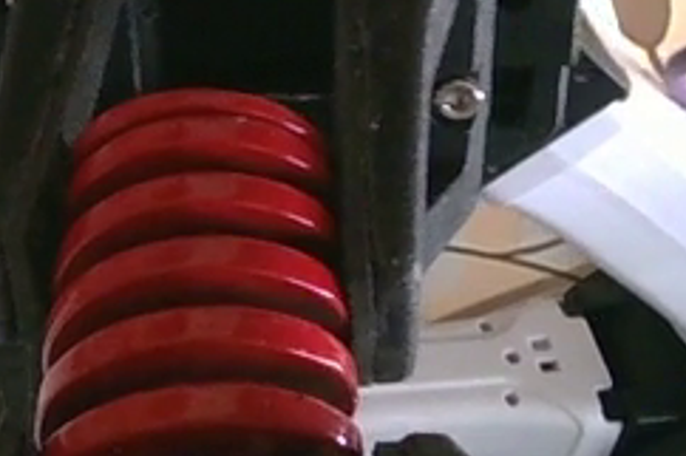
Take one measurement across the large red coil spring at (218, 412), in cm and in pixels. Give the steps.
Physical size ≈ 2.7 cm
Endpoints: (38, 412), (352, 412)
Apparent size = 352 - 38 = 314 px
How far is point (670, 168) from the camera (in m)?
0.375
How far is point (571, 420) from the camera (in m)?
0.435
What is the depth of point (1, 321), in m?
0.125
